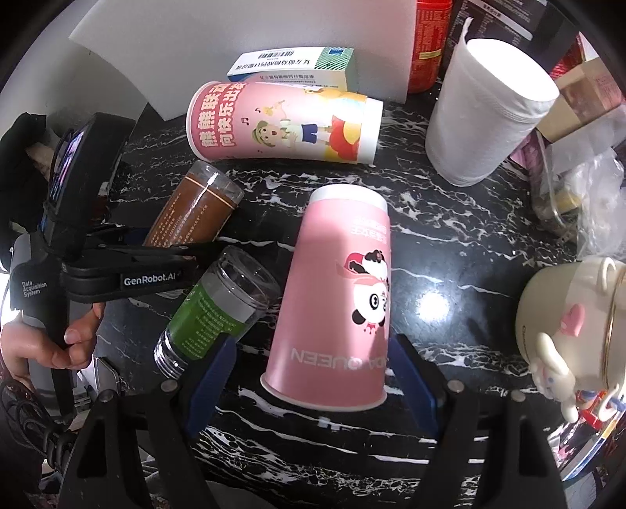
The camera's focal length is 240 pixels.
From where this photo was taken, how far away is the spot at pixel column 354, row 366, in centimetres?
12.2 cm
Estimate depth: the spot at pixel column 505, row 306. I need it in centimetres.
17.0 cm
What's the depth of the spot at pixel column 183, row 382 in this frame, in centimetres?
7.5 cm
Estimate the camera's range to the spot at pixel column 453, row 275. I need it in centimetres.
18.5 cm
quick check: the spot at pixel column 213, row 147 or the spot at pixel column 424, row 403 closer to cam?
the spot at pixel column 424, row 403
Give me the range from the camera to the spot at pixel column 492, row 228. I need it in centimetres.
17.8 cm
